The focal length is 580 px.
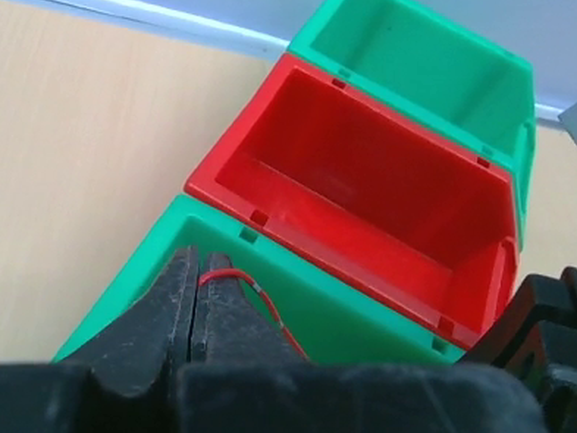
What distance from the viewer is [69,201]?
305mm

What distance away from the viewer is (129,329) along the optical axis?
0.091 metres

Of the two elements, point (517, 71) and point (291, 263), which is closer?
point (291, 263)

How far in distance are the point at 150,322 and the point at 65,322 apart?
196mm

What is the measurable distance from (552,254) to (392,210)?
13.7 centimetres

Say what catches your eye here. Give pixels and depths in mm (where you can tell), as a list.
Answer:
- red cable [229, 275]
- red bin [369, 185]: 348 mm

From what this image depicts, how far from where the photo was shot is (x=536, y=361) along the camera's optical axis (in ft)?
0.460

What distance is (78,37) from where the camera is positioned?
0.381 meters

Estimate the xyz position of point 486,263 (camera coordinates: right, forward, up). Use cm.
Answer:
(11.0, 33.5, -2.6)

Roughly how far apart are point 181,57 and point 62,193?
14.7cm

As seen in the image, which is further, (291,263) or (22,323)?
(22,323)

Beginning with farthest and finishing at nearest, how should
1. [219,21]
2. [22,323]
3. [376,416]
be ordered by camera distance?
[219,21]
[22,323]
[376,416]

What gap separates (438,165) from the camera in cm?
32.2

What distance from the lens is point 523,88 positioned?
40.1 cm

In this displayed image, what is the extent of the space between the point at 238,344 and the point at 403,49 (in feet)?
1.193

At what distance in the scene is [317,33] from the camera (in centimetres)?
33.7

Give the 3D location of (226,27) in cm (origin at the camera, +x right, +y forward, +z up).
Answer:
(-4.9, 44.7, 14.9)

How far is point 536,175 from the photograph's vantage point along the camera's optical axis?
0.464 m
